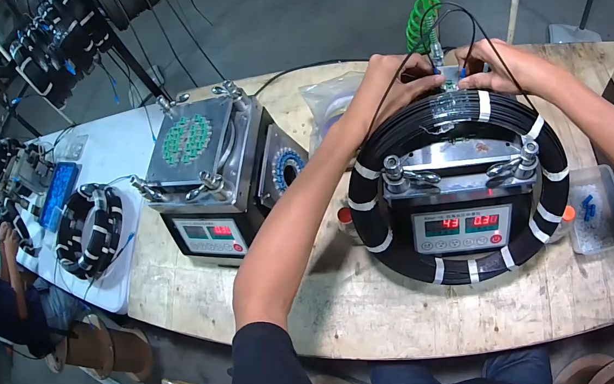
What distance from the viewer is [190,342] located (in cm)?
153.6

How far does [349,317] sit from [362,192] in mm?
306

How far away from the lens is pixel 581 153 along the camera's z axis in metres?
0.544

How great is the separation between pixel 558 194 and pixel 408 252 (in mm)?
245

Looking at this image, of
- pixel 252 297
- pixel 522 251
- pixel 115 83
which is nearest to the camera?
pixel 252 297

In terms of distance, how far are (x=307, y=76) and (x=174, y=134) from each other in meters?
0.456

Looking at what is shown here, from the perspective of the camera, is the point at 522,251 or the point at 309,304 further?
the point at 309,304

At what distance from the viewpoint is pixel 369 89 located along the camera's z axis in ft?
1.294

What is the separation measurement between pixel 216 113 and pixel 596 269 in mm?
775

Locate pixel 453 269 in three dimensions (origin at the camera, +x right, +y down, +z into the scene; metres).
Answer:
(0.221, 0.127, 0.480)

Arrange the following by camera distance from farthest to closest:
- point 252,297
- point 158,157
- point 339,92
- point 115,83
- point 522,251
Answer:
point 115,83, point 339,92, point 158,157, point 522,251, point 252,297

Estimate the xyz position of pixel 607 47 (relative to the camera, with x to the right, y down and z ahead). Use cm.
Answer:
(81.8, -38.6, 58.6)

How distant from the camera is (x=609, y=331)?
77.2 centimetres

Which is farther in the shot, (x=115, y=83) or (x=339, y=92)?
(x=115, y=83)

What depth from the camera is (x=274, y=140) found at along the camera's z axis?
0.661m

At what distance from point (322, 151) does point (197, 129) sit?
0.922ft

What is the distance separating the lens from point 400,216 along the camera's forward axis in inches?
19.74

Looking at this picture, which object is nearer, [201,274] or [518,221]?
[518,221]

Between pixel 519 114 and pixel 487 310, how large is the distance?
15.23 inches

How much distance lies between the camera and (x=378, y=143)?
0.404 meters

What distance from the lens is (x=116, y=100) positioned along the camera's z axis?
1.175m

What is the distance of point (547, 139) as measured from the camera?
1.123 ft

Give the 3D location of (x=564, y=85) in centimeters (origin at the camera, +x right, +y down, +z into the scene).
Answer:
(28.2, -11.3, 27.9)
